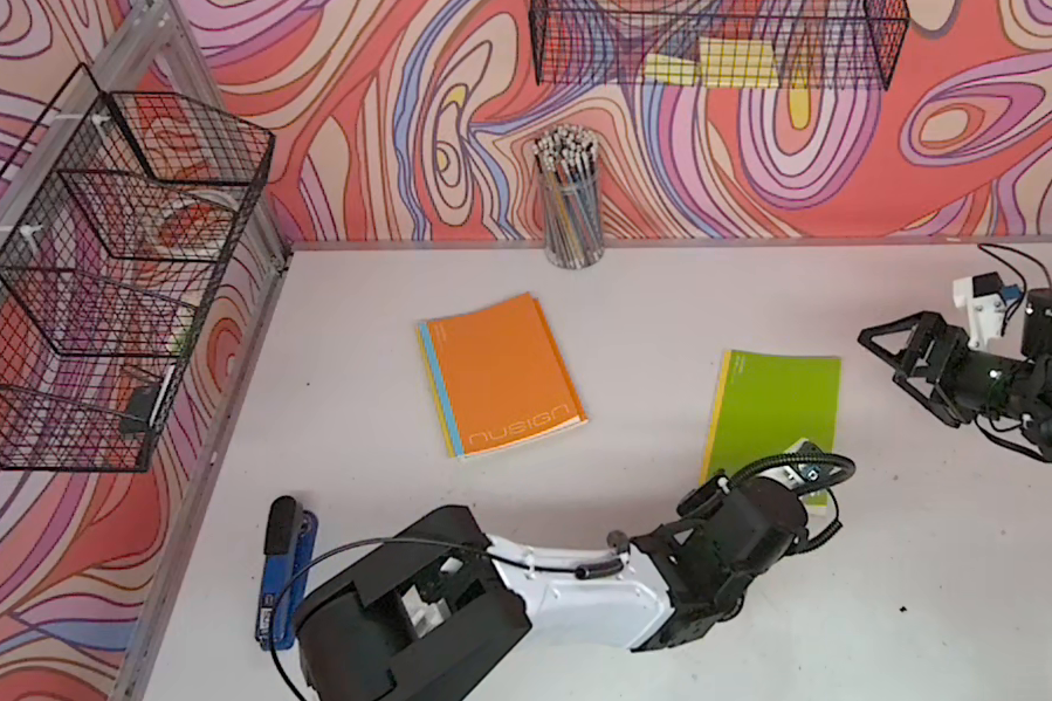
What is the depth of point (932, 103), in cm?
109.7
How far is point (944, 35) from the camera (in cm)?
103.1
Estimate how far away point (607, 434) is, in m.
1.009
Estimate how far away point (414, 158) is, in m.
1.153
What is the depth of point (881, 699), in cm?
84.1
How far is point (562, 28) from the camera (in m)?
1.018
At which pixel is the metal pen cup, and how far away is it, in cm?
(572, 180), 109.0 cm
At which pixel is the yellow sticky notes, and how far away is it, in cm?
(741, 66), 84.1 cm
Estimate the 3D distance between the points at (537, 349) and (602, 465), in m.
0.178
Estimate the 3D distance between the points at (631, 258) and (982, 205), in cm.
51.1
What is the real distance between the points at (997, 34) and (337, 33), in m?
0.787
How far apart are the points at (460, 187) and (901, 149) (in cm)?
60.3
